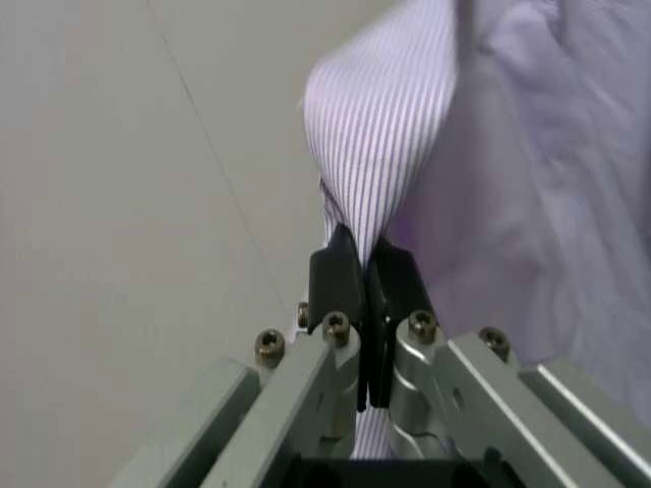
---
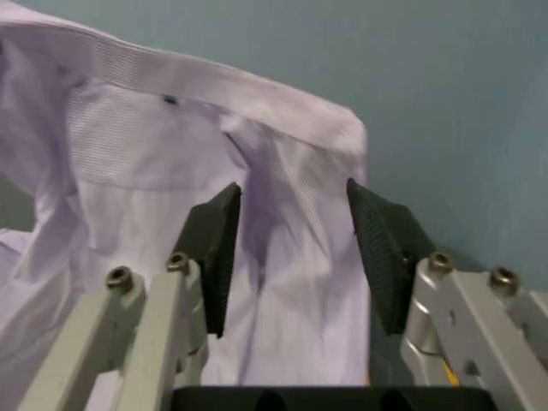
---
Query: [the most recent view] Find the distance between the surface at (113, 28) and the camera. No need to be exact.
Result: approx. 522 mm
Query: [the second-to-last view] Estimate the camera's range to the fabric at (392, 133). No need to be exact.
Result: approx. 115 mm
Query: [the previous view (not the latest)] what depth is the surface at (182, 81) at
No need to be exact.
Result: approx. 447 mm
